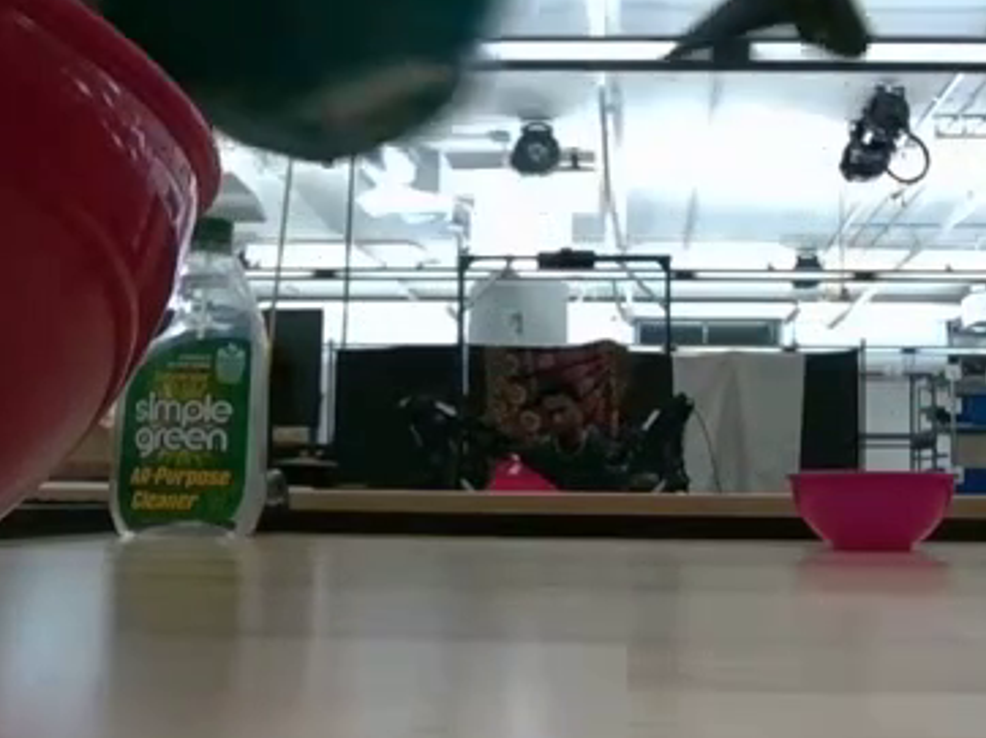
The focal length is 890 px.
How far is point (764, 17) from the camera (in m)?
0.441
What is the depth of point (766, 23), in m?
0.443
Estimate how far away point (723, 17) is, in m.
0.456
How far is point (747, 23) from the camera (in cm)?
44.2
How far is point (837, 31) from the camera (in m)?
0.453
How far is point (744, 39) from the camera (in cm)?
44.8
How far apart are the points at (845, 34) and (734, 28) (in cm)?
6.0
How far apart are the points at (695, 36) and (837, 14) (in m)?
0.072
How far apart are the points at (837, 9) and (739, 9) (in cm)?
4.9
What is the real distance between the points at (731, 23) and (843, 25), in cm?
5.8
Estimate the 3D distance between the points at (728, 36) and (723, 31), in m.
0.004
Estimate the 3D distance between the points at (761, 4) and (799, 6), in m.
0.019
